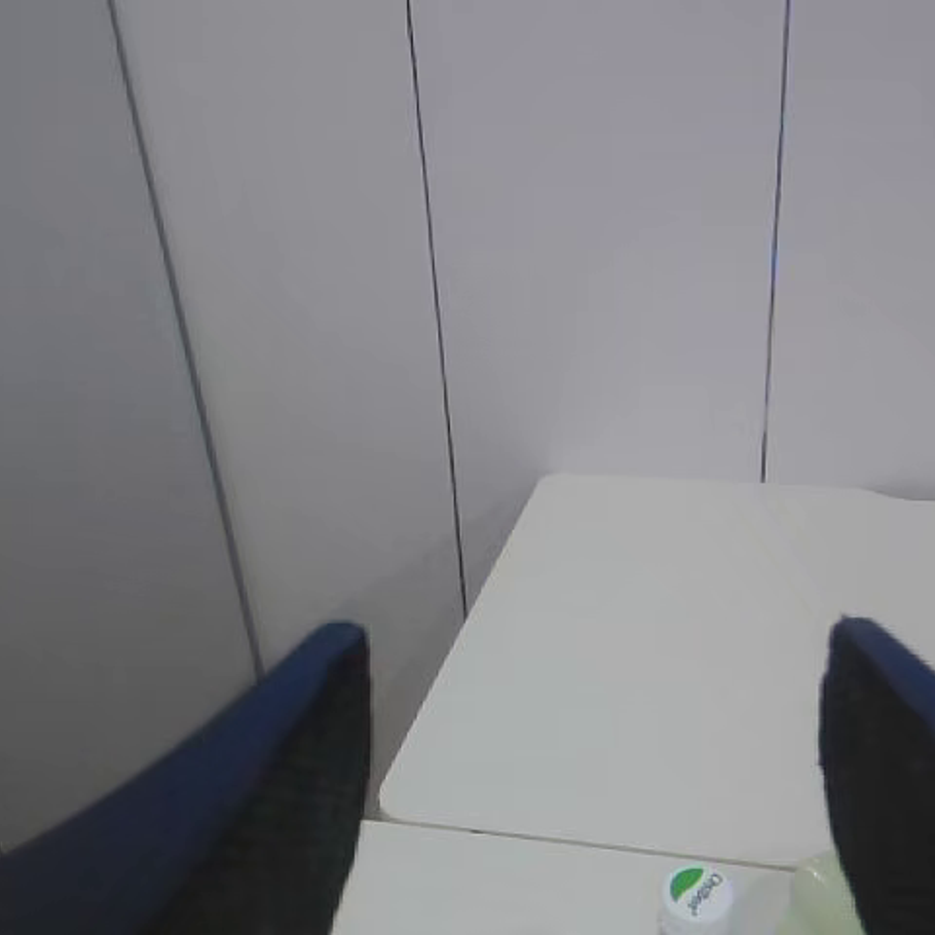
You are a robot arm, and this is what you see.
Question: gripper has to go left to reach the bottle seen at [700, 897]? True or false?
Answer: False.

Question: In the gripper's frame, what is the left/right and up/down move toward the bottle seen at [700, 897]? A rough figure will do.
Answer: Right 2 in; down 10 in.

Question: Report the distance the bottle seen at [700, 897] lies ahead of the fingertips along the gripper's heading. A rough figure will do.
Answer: About 9 in.

